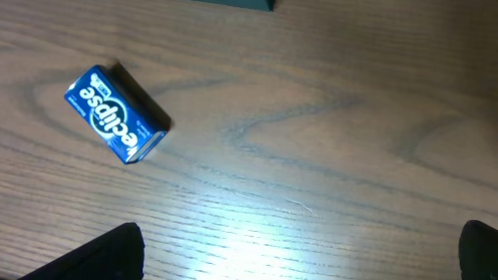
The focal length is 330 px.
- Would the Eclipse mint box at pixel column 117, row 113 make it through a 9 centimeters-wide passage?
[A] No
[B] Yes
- B
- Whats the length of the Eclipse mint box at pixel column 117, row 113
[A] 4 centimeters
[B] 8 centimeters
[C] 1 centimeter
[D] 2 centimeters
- B
